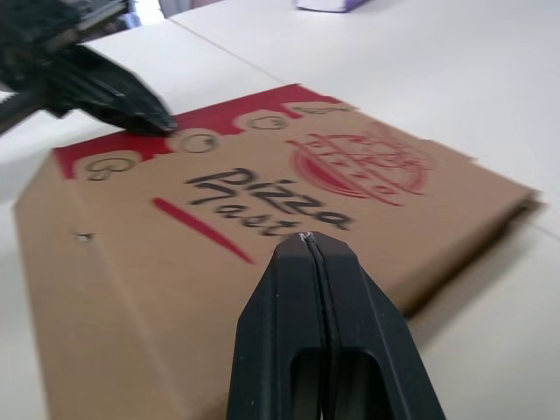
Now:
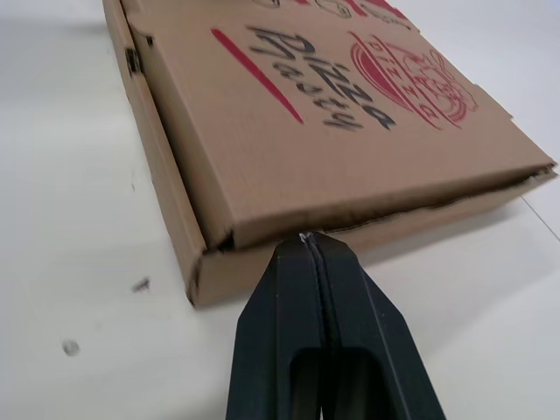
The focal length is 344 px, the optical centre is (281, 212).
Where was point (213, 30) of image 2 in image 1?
[153, 200]
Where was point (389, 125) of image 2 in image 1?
[346, 224]
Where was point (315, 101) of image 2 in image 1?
[263, 232]
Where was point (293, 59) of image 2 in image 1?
[234, 194]
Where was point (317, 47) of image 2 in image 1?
[256, 172]
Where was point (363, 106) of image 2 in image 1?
[314, 214]
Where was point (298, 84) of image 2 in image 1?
[243, 220]
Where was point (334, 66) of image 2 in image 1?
[277, 183]
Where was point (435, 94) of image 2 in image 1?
[387, 168]
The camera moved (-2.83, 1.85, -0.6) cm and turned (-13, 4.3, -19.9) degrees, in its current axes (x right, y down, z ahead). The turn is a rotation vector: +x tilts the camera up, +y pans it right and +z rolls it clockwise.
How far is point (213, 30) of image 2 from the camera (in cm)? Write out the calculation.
Same point in image 1: (153, 200)
Lens distortion: small
With the camera's turn undone = (153, 200) rotated by (13, -4.3, 19.9) degrees = (143, 68)
Parallax in x = 143 - 213 = -70 px
Pixels from centre = 143 - 281 = -138 px
Depth = (focal length * move right - pixels from centre * move ahead) / parallax = (344 * (-2.83) - (-138) * (-0.6)) / (-70) = (-973.52 - 82.8) / (-70) = -1056.32 / (-70) = 15.1 cm
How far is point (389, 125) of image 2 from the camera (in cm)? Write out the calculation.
Same point in image 1: (346, 224)
Lens distortion: small
With the camera's turn undone = (346, 224) rotated by (13, -4.3, 19.9) degrees = (326, 164)
Parallax in x = 326 - 389 = -63 px
Pixels from centre = 326 - 281 = 45 px
Depth = (focal length * move right - pixels from centre * move ahead) / parallax = (344 * (-2.83) - 45 * (-0.6)) / (-63) = (-973.52 - (-27)) / (-63) = -946.52 / (-63) = 15.0 cm
